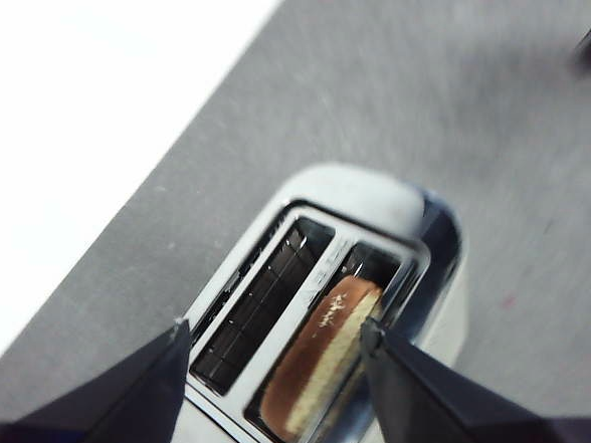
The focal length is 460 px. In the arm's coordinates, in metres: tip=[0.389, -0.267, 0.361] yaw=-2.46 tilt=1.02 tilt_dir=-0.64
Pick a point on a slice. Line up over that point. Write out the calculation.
Slice: pixel (325, 356)
Going straight down, the gripper lands: below the image
Offset right in the image ≈ -0.019 m
Offset up in the image ≈ 0.043 m
Image right, in the arm's axes = (cos(yaw), sin(yaw)) = (cos(-2.46), sin(-2.46)) = (-0.777, -0.630)
Image up, in the arm's axes = (-sin(yaw), cos(yaw)) = (0.630, -0.777)
Move = offset right × image right + offset up × image up = -0.019 × (-0.777, -0.630) + 0.043 × (0.630, -0.777) = (0.042, -0.021) m
Target = tip + move = (0.389, -0.267) + (0.042, -0.021) = (0.431, -0.288) m
Distance to move = √(0.042² + (-0.021)²) = 0.047 m
Lined up before the move (within 0.02 m)? 0.047 ≥ 0.02, so no
